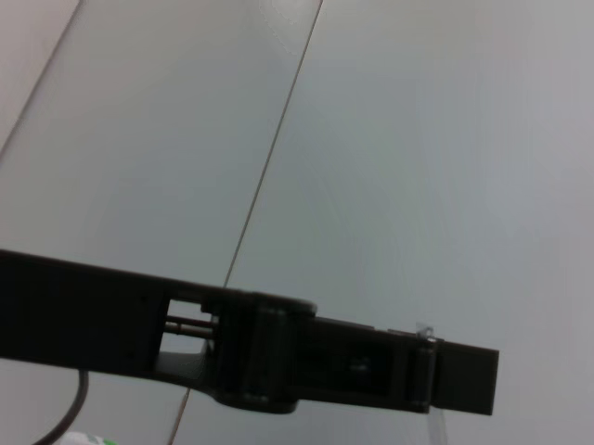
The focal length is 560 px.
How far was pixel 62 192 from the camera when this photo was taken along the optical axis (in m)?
0.70

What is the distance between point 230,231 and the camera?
0.60m

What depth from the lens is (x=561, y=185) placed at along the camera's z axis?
51.0 cm

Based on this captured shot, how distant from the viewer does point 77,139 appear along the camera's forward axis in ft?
2.40

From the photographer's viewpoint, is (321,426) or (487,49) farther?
(487,49)

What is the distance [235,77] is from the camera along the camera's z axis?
0.69 meters

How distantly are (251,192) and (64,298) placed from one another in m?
0.49

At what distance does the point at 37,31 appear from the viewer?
77.7cm

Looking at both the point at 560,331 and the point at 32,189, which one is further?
the point at 32,189

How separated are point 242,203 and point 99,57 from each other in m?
0.34

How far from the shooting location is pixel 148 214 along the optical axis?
0.65 meters

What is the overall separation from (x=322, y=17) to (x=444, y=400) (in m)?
0.62

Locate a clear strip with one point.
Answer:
[434,428]

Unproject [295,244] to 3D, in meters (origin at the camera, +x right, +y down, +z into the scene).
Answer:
(-0.008, 0.021, 0.570)

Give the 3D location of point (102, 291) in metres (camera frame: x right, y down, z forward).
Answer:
(-0.044, 0.015, 0.125)

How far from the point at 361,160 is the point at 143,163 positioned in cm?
27.1

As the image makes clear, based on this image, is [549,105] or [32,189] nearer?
[549,105]

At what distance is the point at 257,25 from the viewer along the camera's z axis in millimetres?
709
